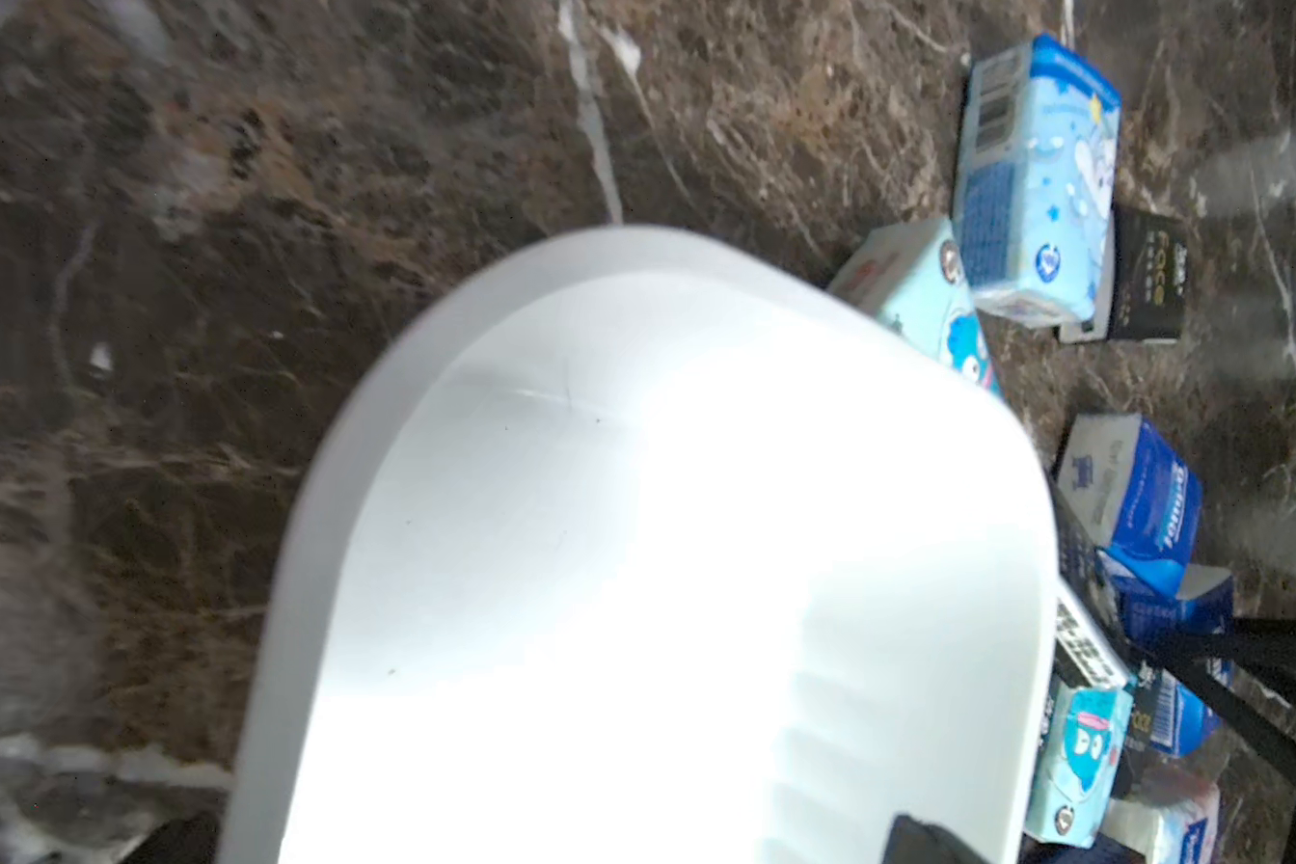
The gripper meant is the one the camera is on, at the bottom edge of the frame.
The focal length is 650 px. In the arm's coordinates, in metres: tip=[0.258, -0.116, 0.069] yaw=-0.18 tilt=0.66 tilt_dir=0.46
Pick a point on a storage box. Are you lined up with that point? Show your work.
Storage box: pixel (613, 577)
Where the gripper would land if lowered straight down: (448, 725)
Offset right in the picture: about 0.039 m
Offset up in the picture: about 0.025 m
Picture right, in the arm's axes = (cos(yaw), sin(yaw)) = (cos(-0.18), sin(-0.18)) = (0.984, -0.179)
Picture up, in the arm's axes = (-sin(yaw), cos(yaw)) = (0.179, 0.984)
Move = offset right * picture right + offset up * picture up = 0.039 * (0.984, -0.179) + 0.025 * (0.179, 0.984) = (0.043, 0.018) m
Target = tip + move = (0.258, -0.116) + (0.043, 0.018) = (0.301, -0.098) m
Distance to move = sqrt(0.043^2 + 0.018^2) = 0.047 m
Lined up (within 0.02 m)? 0.047 >= 0.02, so no
